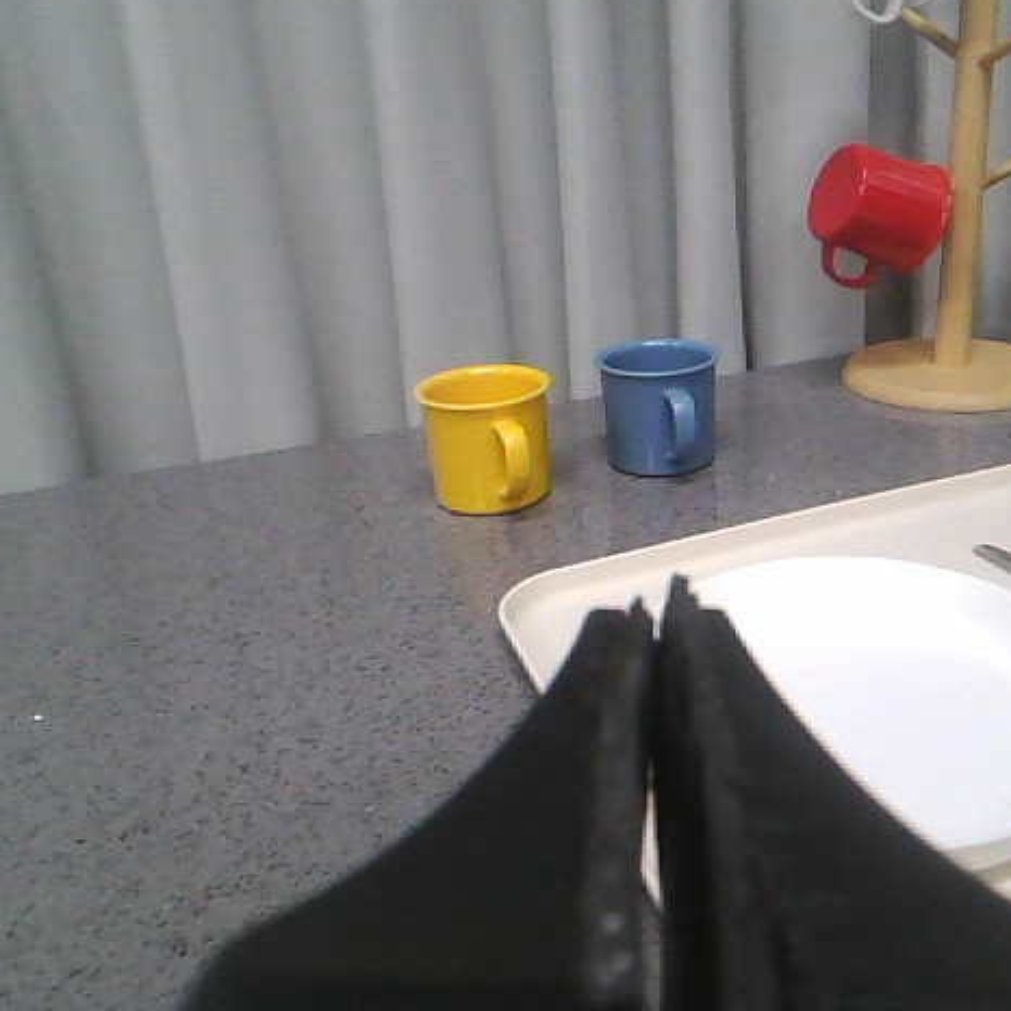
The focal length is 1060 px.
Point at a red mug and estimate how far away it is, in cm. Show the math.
Pixel: (879, 207)
Opposite edges: (811, 202), (940, 240)
Span in pixels = √((940 - 811)² + (240 - 202)²) = 134 px
True span ≈ 9.1 cm
Distance = focal length × true span / span in pixels = 1060 × 9.1 / 134 = 72.0 cm
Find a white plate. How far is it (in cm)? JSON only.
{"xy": [975, 712], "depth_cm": 40.0}
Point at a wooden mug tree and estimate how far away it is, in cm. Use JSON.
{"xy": [955, 372], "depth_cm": 77.9}
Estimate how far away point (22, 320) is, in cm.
64.9
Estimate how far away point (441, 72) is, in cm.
69.6
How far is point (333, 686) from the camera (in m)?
0.448
